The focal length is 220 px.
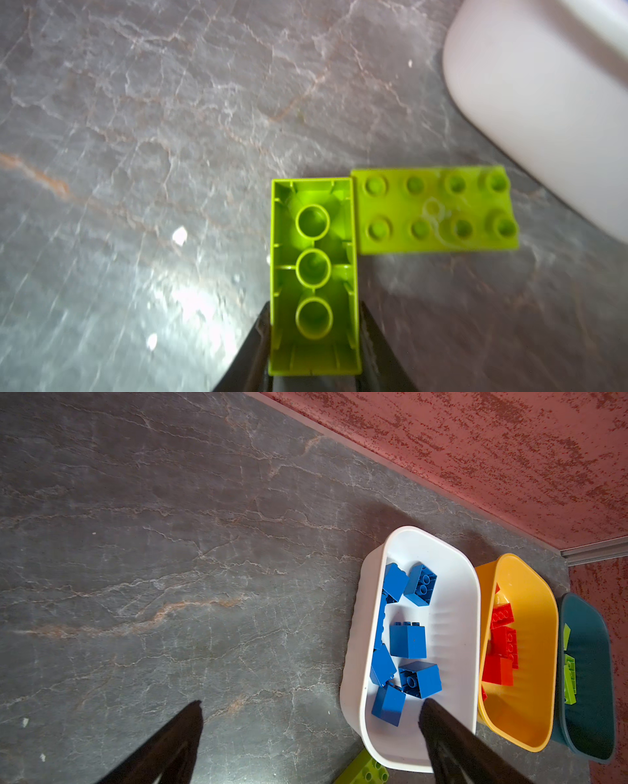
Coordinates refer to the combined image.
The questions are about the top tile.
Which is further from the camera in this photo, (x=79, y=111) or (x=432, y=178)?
(x=79, y=111)

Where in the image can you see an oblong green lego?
[312, 264]

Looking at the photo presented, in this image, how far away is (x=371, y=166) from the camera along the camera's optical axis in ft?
0.366

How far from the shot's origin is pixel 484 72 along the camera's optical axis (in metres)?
0.088

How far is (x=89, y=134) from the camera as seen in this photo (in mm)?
116

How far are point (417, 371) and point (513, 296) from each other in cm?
5.4

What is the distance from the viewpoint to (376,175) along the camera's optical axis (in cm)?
9.0

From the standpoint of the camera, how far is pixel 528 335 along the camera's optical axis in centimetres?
9.7

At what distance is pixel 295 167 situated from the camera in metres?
0.112

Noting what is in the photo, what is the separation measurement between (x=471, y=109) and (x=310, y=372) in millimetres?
123

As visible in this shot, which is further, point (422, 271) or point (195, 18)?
point (195, 18)

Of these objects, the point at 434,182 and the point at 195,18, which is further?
the point at 195,18

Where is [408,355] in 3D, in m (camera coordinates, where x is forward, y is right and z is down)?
(0.096, 0.043, 0.067)

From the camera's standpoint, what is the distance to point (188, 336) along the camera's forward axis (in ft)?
0.322

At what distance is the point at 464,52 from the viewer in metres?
0.094

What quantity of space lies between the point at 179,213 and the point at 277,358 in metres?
0.075

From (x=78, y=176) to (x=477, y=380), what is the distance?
20.7 centimetres

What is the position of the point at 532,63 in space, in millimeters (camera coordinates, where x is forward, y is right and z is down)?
(70, 71, -38)
